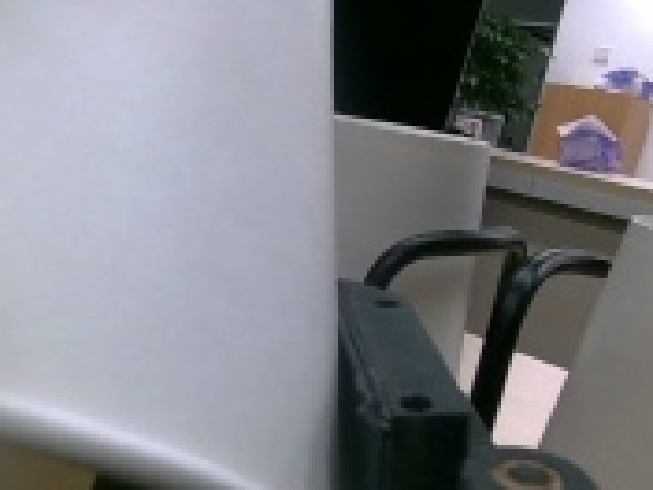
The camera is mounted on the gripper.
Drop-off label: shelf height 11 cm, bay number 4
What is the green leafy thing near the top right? A plant
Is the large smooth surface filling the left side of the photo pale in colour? Yes, it is pale
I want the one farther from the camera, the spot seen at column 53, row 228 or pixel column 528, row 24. Pixel column 528, row 24.
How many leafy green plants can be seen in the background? One
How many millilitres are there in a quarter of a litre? There are 250 millilitres in a quarter of a litre.
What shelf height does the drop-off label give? 11 cm
